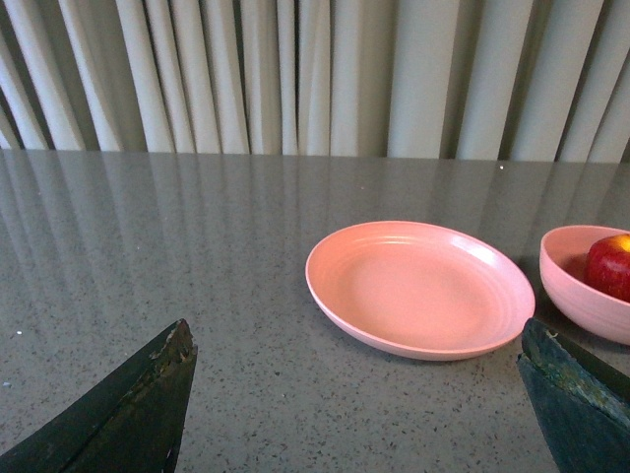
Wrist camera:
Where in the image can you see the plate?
(418, 288)

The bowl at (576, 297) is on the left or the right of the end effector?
Right

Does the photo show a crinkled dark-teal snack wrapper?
No

